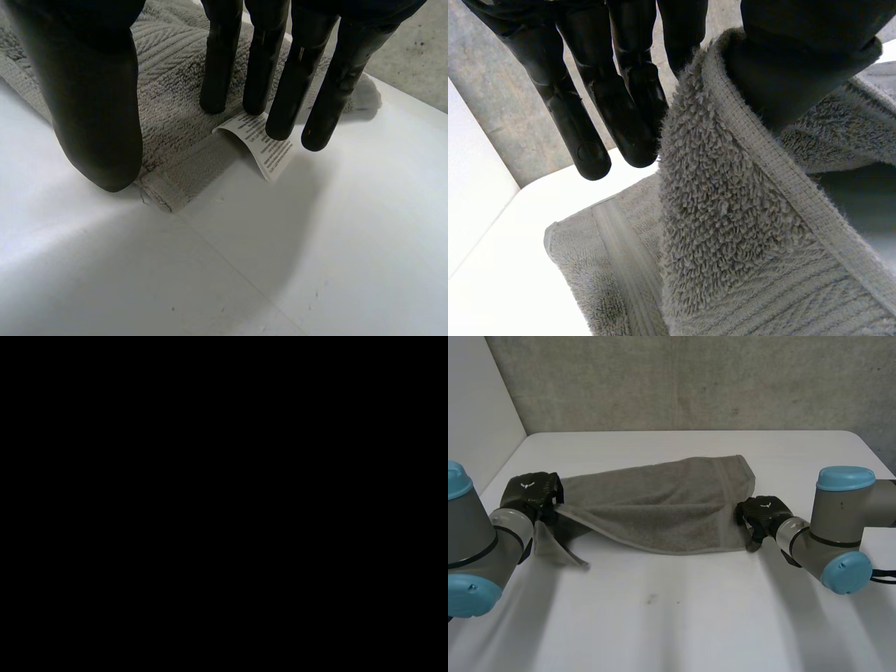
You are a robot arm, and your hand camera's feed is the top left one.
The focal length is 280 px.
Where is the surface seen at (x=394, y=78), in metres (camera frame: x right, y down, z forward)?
(0.316, -0.160, 0.499)

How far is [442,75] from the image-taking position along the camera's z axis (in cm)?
45.8

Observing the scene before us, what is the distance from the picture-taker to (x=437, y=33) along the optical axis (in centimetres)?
44.6

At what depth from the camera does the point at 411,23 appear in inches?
18.16

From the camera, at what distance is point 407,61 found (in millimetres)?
481

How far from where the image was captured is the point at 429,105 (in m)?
0.48

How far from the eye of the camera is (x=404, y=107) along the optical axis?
412mm

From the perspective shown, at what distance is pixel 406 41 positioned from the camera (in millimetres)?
473

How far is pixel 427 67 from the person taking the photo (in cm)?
46.7

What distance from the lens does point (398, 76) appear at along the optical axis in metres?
0.49
